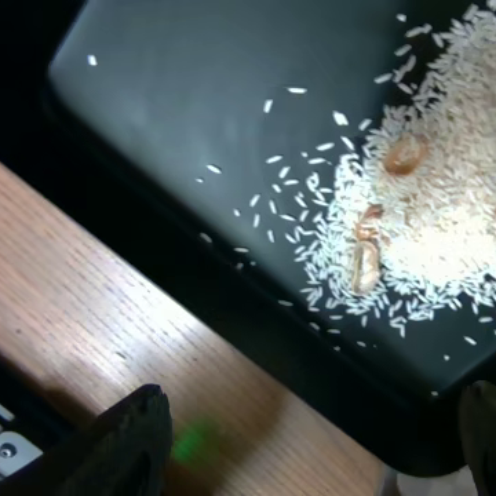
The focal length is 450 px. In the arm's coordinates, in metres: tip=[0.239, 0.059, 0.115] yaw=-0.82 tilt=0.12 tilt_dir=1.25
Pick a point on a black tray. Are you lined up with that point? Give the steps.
Black tray: pixel (189, 81)
Where the gripper would land: (324, 232)
Gap right in the picture ~ -0.060 m
Gap up in the picture ~ 0.065 m
Picture right, in the arm's axes = (cos(yaw), sin(yaw)) = (cos(-0.82), sin(-0.82)) = (0.682, -0.731)
Picture up, in the arm's axes = (-sin(yaw), cos(yaw)) = (0.731, 0.682)
Move = gap right * picture right + gap up * picture up = -0.060 * (0.682, -0.731) + 0.065 * (0.731, 0.682) = (0.007, 0.088) m
Goal = tip + move = (0.239, 0.059) + (0.007, 0.088) = (0.246, 0.147) m
Distance to move = sqrt(0.007**2 + 0.088**2) = 0.088 m
Lined up (within 0.02 m)? 0.088 >= 0.02, so no
